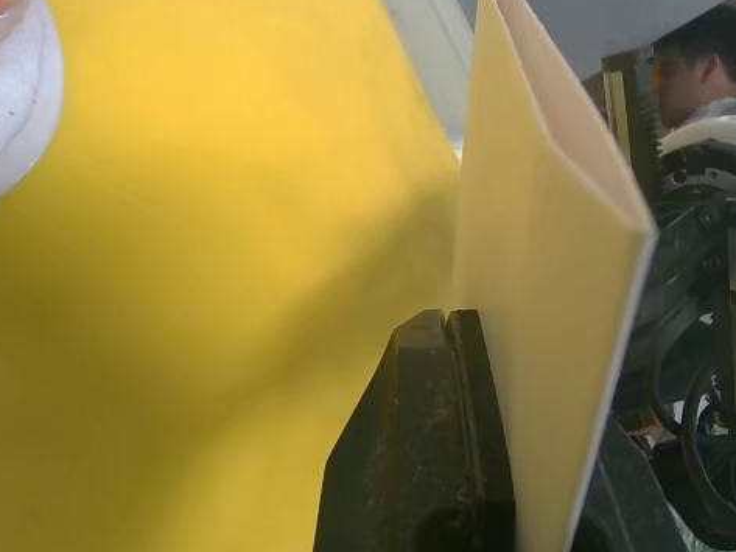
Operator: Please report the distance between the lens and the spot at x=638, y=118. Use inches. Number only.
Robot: 6.8
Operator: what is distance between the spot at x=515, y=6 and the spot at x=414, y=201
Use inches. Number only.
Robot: 9.4
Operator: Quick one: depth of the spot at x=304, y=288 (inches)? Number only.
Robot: 8.3
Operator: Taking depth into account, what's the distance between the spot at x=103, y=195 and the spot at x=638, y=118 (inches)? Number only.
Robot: 5.9
